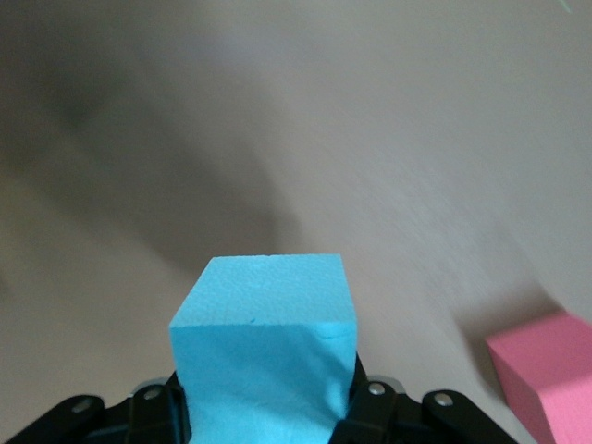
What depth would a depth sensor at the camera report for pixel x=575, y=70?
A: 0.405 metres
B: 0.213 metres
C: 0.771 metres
B
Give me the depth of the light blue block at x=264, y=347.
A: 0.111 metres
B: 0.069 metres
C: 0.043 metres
A
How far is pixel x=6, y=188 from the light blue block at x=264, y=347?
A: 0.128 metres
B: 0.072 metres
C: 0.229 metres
C
